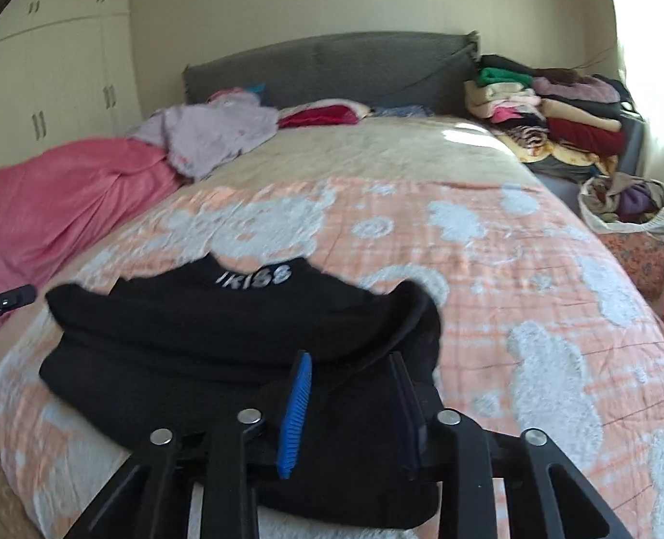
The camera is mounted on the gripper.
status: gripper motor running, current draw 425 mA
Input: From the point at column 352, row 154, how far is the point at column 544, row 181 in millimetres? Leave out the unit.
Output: 1062
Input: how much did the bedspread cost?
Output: can't tell from a photo
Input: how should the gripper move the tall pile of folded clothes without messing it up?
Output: take a few pieces at a time from the top and keep them level so the pile doesn't topple.
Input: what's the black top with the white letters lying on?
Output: it's lying on the patterned orange and white cover on the bed.
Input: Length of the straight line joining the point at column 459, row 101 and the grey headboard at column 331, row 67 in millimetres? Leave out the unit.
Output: 863
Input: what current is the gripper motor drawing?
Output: the gripper motor is drawing 425 mA.
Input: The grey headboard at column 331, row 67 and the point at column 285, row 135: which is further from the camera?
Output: grey headboard at column 331, row 67
